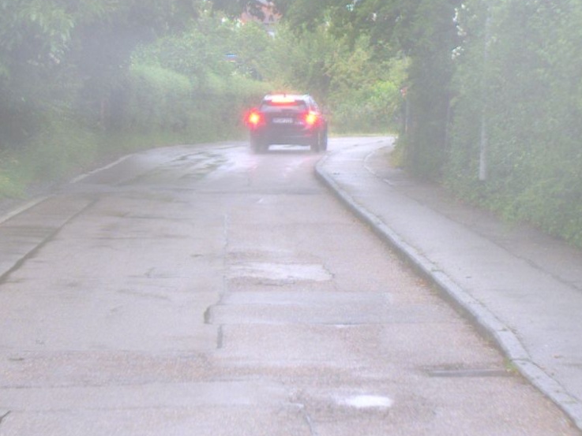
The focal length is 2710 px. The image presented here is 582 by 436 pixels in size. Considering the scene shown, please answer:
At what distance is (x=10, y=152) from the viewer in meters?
45.8

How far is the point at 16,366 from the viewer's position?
1628 cm

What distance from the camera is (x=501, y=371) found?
15708 mm

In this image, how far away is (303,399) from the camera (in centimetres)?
1406

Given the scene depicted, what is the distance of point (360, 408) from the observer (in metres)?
13.8

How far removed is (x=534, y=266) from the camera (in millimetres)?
22975

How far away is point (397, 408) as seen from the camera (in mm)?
13661

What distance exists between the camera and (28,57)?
40762 millimetres

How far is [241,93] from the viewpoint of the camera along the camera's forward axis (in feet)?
261
